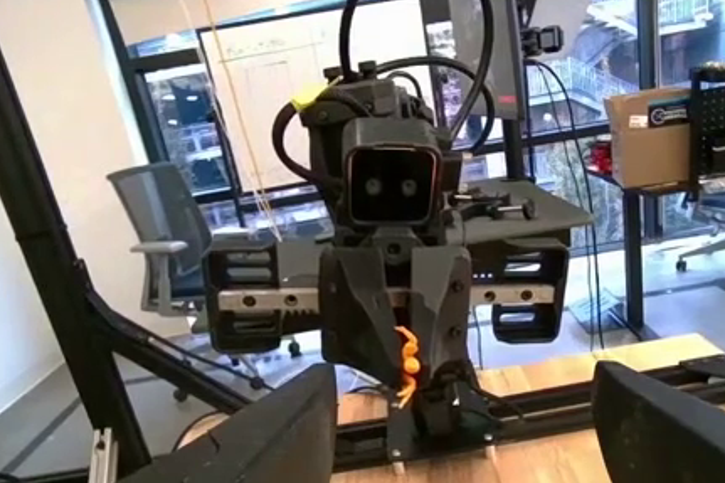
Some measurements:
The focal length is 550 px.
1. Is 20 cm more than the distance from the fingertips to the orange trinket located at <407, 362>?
Yes.
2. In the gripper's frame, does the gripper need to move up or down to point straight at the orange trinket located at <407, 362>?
Down.
